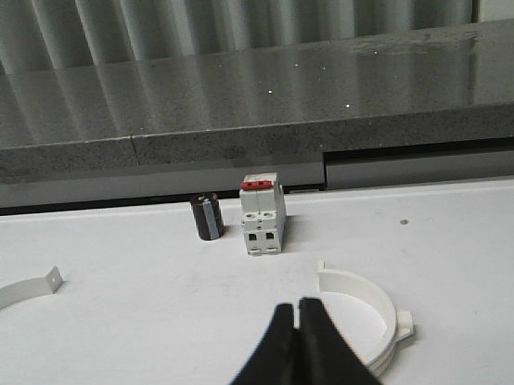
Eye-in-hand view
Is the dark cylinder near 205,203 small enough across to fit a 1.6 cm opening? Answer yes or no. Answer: no
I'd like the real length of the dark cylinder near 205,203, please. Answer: Roughly 5.0 cm at its longest.
